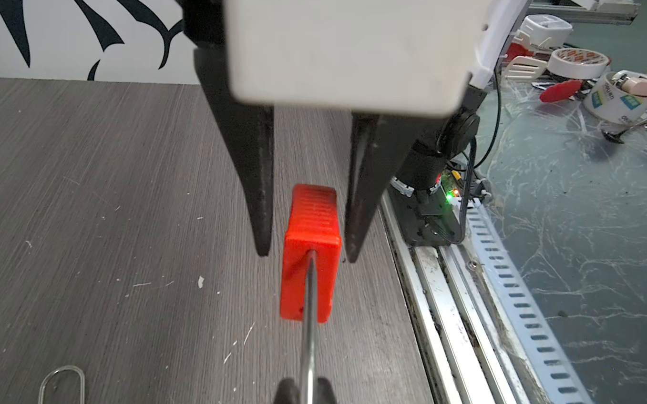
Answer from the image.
Between pixel (1,6) and the bench at (625,290), the object deeper in the scene is pixel (1,6).
Between pixel (364,177) and pixel (505,135), the object deeper in the scene is pixel (505,135).
Between pixel (624,267) and pixel (127,117), the object deeper in the scene is pixel (127,117).
Between pixel (295,255) and pixel (416,205), the object deeper in the scene is pixel (416,205).
The distance of pixel (295,255) from the bench at (625,290) is about 43 centimeters.
